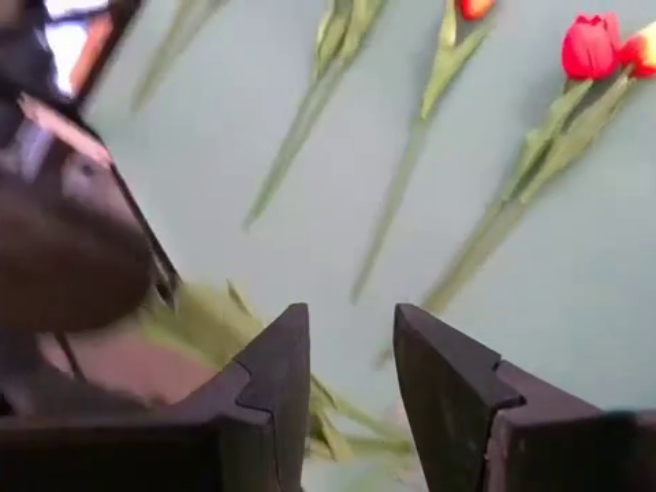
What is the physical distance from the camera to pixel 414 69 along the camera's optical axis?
0.431 meters

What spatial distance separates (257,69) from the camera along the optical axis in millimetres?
557

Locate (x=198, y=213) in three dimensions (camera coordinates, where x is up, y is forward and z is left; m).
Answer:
(0.042, 0.578, 0.169)

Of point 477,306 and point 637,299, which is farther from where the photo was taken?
point 477,306

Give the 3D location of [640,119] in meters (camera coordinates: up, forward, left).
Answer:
(0.090, 0.319, -0.223)

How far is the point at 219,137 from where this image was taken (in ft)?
1.899

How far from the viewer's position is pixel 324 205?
467 millimetres

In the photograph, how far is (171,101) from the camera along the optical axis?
649mm

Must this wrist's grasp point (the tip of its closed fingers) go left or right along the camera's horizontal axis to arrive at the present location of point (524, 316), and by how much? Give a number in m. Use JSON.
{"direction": "right", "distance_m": 0.141}

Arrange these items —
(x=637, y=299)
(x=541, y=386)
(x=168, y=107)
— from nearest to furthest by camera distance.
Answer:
1. (x=541, y=386)
2. (x=637, y=299)
3. (x=168, y=107)

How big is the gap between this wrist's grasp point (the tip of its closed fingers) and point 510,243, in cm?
28.2

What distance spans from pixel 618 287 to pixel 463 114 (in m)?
0.188

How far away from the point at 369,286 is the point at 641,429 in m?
0.386

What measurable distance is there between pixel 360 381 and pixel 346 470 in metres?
0.081

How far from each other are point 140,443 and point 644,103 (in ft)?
1.284

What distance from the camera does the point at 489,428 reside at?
61 millimetres

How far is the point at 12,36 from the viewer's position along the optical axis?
636 millimetres

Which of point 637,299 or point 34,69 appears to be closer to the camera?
point 637,299

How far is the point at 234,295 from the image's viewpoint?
1.708 feet

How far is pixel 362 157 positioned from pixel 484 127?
0.120m

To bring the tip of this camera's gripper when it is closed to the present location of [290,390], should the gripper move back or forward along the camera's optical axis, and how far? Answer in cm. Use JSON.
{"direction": "back", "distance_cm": 4.2}

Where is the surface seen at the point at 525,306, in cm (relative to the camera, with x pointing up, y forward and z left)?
(-4.6, 34.2, -15.1)

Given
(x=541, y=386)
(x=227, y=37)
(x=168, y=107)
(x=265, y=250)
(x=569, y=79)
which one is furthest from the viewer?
(x=168, y=107)

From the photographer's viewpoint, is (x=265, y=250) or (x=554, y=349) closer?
(x=554, y=349)

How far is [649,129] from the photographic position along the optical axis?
0.315 m

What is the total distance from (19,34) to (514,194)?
722 mm

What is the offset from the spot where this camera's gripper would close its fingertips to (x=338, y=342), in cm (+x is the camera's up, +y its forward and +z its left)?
(-7.5, 32.2, -0.1)
